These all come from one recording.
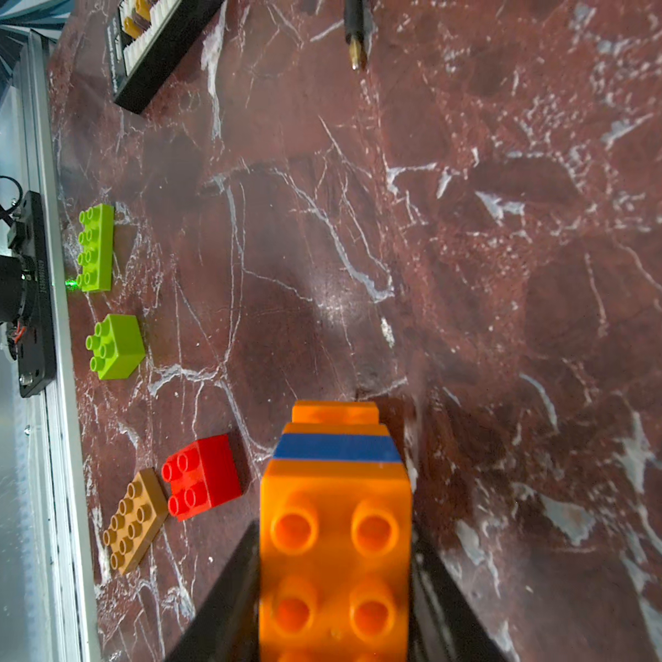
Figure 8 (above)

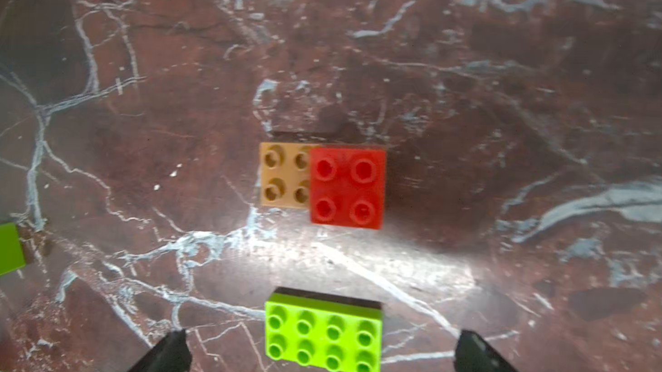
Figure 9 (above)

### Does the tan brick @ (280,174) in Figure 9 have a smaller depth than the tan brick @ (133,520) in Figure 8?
yes

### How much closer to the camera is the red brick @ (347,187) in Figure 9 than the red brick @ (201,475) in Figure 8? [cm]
5.6 centimetres

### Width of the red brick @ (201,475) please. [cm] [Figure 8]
3.8 centimetres

